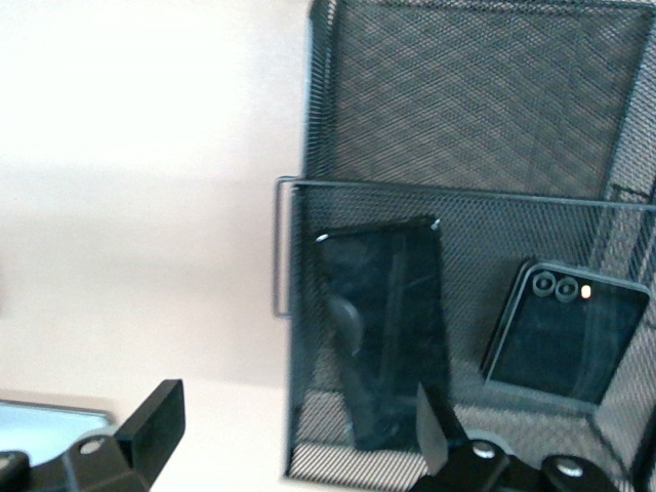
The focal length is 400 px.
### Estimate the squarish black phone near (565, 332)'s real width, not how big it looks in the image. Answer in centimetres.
7.3 cm.

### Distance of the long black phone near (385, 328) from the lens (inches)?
9.6 in.

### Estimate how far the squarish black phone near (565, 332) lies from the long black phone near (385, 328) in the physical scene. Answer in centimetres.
10.4 cm.

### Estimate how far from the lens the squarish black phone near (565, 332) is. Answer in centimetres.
22.9 cm.

